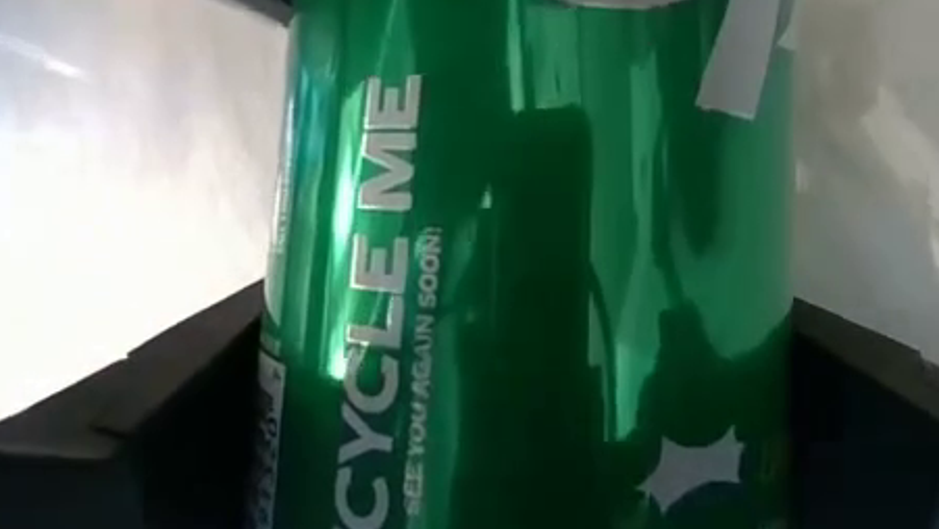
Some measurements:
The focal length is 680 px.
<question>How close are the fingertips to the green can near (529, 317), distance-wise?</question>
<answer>about 48 mm</answer>
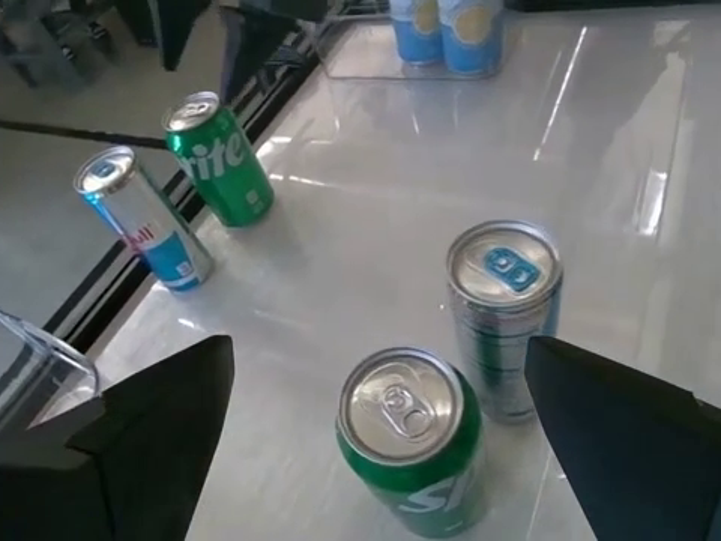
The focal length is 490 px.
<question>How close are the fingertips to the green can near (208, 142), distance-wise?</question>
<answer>about 362 mm</answer>
